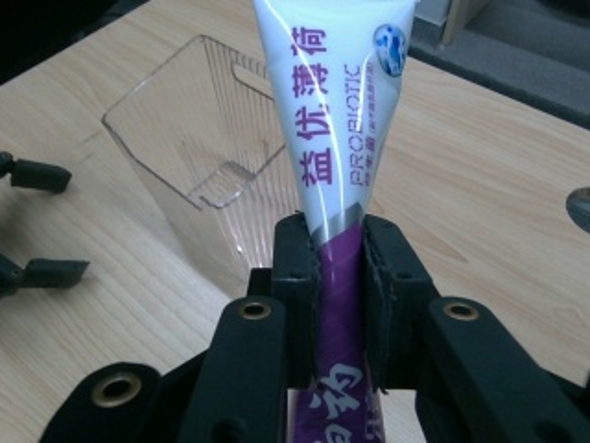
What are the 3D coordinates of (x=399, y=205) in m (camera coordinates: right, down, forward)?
(0.085, -0.013, 0.325)

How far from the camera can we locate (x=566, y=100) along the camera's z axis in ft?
3.968

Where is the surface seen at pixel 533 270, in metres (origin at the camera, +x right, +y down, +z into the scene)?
(0.174, 0.036, 0.288)

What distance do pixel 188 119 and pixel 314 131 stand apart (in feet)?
0.745

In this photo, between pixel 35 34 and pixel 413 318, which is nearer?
pixel 413 318

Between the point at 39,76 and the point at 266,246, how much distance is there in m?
0.356

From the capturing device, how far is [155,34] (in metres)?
0.472

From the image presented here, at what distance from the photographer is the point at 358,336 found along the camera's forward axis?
0.295ft

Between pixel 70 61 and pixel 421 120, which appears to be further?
pixel 70 61

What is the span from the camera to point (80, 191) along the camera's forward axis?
0.347m

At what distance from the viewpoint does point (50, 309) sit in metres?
0.290

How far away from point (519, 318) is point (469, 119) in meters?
0.192

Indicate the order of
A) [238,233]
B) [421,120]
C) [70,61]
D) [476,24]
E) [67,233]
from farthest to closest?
[476,24] → [70,61] → [421,120] → [67,233] → [238,233]

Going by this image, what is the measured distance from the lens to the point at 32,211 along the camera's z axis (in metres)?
0.339

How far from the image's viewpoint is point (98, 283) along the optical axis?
29.9 cm

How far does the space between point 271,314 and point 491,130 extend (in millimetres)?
362

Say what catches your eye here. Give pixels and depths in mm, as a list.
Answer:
- toothpaste tube (336, 111): 90 mm

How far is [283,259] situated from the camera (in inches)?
3.22
